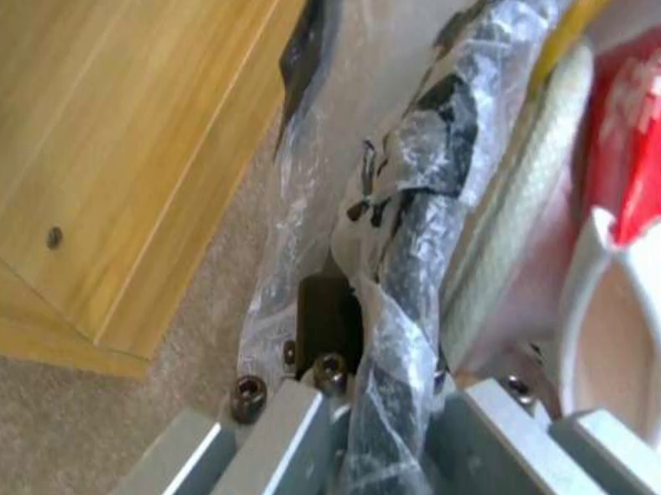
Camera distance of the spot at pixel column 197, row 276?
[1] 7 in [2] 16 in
[2]
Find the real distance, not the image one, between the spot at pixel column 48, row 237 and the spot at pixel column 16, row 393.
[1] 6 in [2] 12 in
[1]
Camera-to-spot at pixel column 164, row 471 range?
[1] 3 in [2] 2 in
[1]
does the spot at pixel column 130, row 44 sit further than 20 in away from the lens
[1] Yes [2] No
[2]
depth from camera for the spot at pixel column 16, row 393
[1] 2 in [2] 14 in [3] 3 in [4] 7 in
[2]
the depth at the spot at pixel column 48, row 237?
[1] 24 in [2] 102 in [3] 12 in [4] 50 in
[3]
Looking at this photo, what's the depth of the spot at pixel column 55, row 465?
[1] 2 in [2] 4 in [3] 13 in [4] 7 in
[3]
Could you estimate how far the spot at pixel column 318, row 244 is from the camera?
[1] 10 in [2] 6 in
[2]
